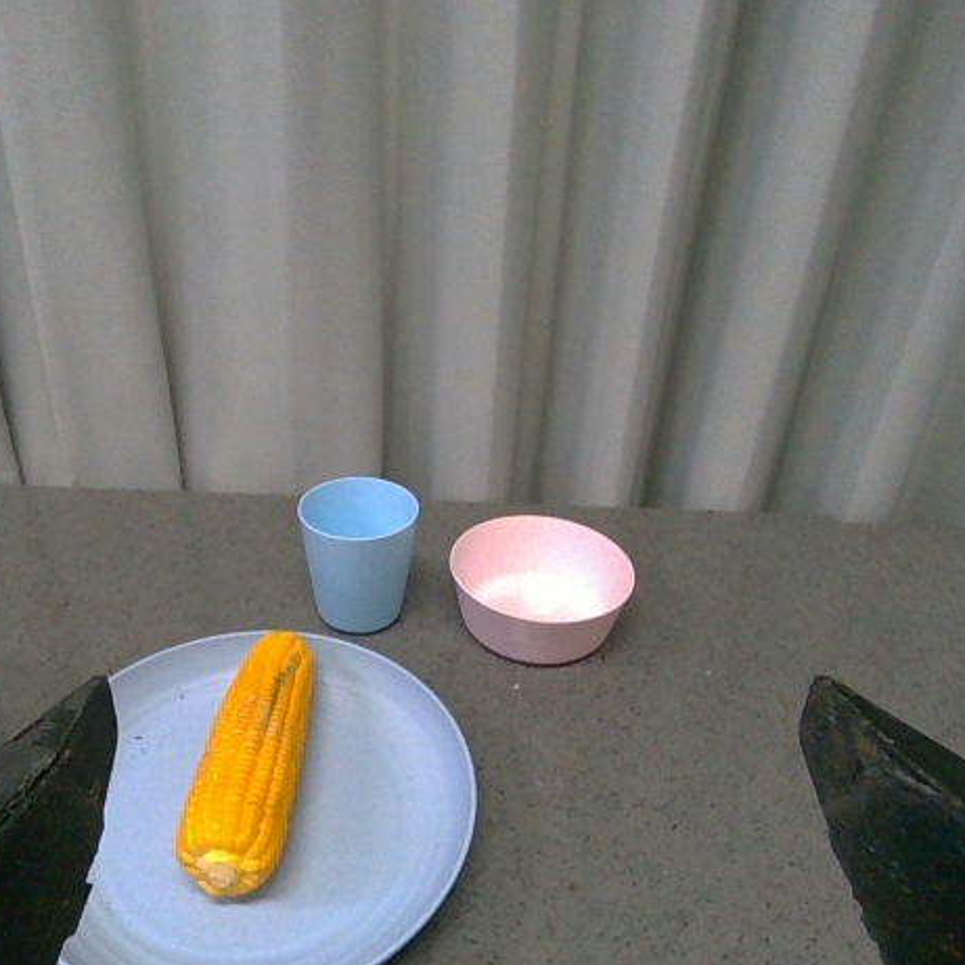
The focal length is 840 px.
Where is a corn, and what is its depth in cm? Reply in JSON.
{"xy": [239, 802], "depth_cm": 37.2}
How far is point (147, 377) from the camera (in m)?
0.670
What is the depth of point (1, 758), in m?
0.082
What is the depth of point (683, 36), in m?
0.537
